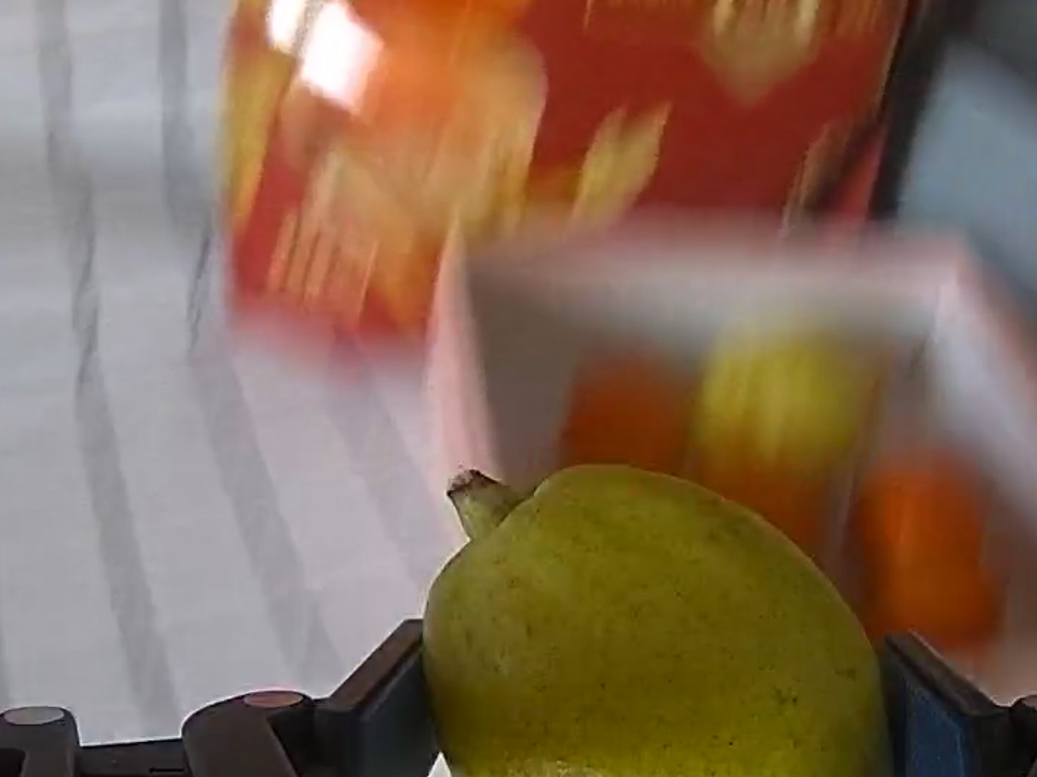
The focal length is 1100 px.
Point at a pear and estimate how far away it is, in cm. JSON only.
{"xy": [654, 689], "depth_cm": 11.5}
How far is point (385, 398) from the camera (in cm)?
38.7
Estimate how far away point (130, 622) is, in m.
0.29
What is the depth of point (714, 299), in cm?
38.8
